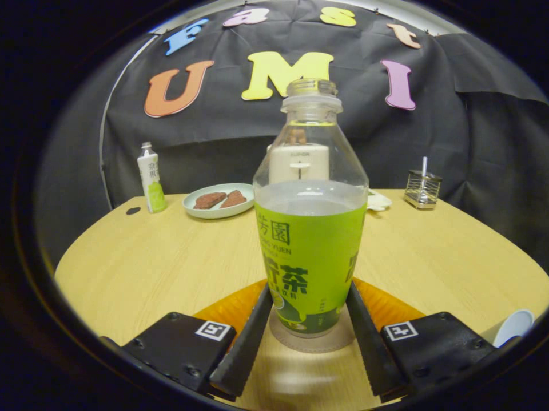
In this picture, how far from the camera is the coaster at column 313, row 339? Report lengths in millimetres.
Close to 117 mm.
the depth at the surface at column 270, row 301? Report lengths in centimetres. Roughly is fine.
Depth: 12 cm.
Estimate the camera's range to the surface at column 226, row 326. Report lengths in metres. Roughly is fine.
0.07 m.
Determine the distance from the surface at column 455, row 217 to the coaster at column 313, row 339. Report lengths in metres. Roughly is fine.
It comes to 0.48 m.
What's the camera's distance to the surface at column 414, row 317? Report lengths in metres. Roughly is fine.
0.06 m, roughly.
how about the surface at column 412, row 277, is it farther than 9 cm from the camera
Yes
